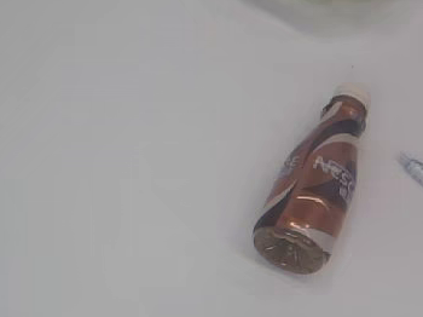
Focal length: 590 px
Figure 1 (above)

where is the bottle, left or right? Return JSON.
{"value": "right"}
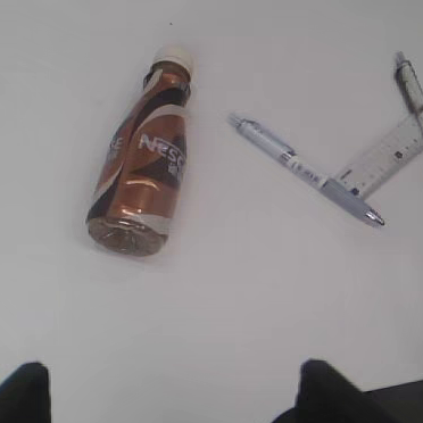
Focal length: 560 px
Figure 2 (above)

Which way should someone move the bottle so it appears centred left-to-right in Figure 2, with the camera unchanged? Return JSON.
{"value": "right"}
